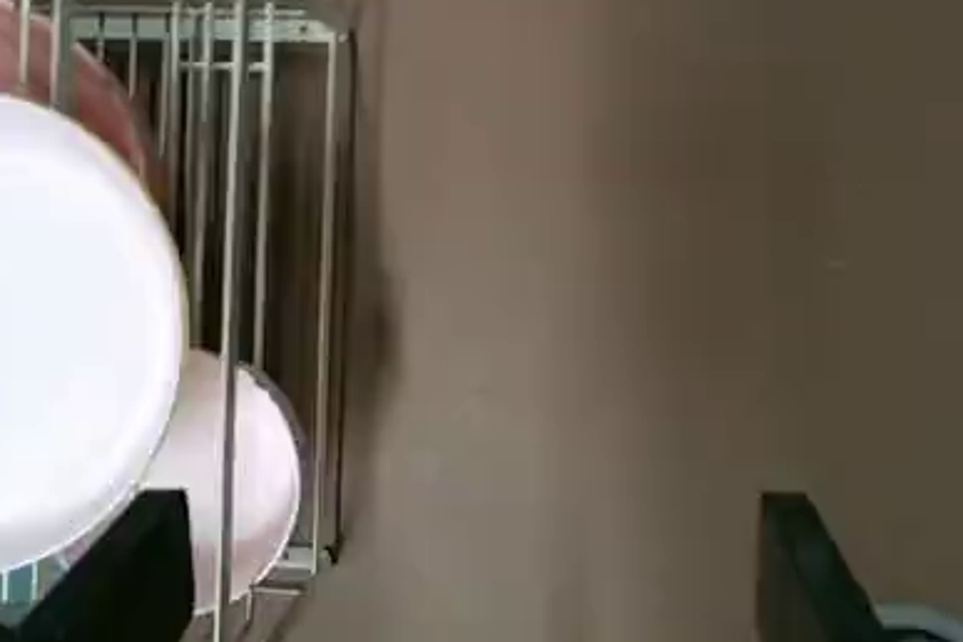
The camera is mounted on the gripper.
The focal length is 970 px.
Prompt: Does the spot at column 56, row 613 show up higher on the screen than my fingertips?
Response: No.

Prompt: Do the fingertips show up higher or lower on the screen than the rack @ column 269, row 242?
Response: Lower.

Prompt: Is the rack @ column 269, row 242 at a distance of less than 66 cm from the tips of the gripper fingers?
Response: Yes.

